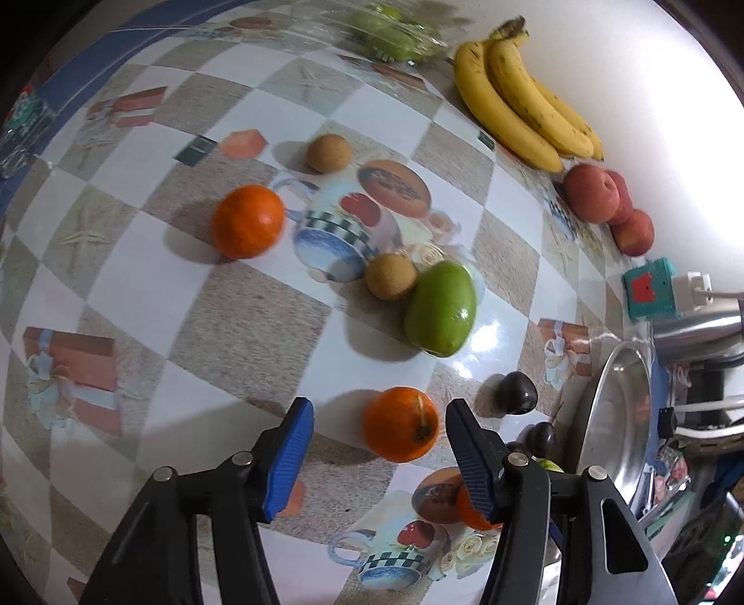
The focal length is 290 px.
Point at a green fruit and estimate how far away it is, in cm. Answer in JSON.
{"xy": [440, 312], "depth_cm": 13.1}
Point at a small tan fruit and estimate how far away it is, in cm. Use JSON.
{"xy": [391, 276], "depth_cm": 13.8}
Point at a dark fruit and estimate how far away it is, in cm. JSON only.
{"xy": [515, 391], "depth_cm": 15.8}
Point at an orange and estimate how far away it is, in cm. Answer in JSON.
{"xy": [249, 219], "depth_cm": 10.8}
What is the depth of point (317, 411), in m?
0.13
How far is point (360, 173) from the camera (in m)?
0.16
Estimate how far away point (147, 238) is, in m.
0.11
